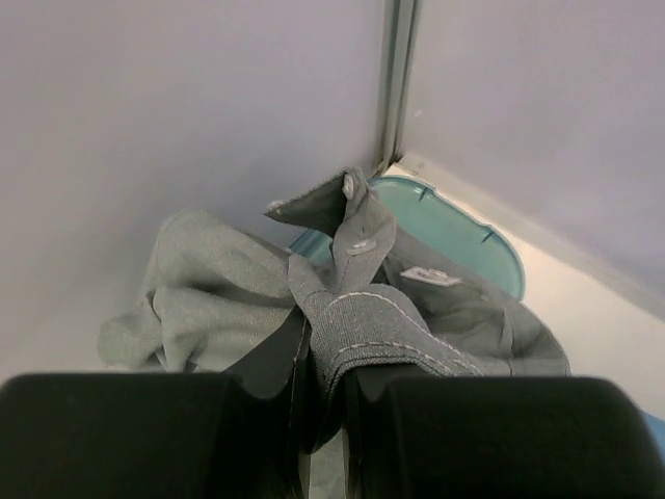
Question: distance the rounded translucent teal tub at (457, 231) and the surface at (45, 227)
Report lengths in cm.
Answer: Approximately 45.3 cm.

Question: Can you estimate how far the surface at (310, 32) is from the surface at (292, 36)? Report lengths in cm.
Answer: Around 2.3 cm.

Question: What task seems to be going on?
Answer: A gripper is picking up or moving a piece of grey clothing.

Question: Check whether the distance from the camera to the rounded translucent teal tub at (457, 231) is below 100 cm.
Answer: Yes

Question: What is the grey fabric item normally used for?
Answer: Wearing as clothing

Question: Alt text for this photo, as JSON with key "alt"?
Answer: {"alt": "A black gripper holding a crumpled grey garment in front of a teal plastic object near a pale corner"}

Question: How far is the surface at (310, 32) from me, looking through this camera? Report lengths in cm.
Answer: About 36.5 cm.

